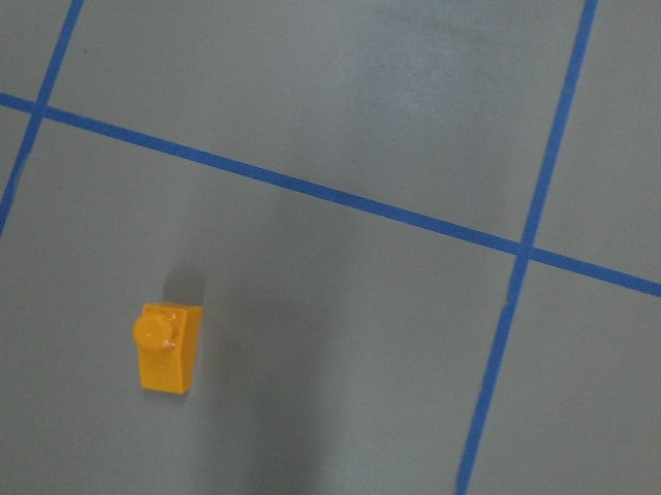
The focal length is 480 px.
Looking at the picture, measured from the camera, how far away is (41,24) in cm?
38.8

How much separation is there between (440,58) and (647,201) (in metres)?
0.195

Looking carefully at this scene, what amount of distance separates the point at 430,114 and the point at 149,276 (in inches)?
10.01

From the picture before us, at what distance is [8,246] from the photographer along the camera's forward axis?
0.376 meters

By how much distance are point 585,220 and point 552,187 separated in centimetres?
3.6

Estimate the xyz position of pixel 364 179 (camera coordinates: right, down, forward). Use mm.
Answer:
(25, -52, 374)

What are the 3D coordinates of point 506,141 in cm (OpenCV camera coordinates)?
(13.6, -8.1, 37.3)

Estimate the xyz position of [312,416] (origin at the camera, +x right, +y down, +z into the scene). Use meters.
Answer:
(-0.015, 0.130, 0.364)

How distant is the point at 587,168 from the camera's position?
0.370m

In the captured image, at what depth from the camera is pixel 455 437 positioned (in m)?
0.361

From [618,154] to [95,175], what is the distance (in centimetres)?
41.0

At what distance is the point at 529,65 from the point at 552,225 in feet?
0.419

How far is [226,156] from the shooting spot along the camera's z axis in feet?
1.238

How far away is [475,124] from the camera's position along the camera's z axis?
1.228 ft

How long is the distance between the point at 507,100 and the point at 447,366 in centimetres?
21.3

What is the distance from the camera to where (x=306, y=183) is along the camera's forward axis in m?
0.374

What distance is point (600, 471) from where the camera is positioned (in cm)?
35.7

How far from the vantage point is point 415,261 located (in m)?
0.369
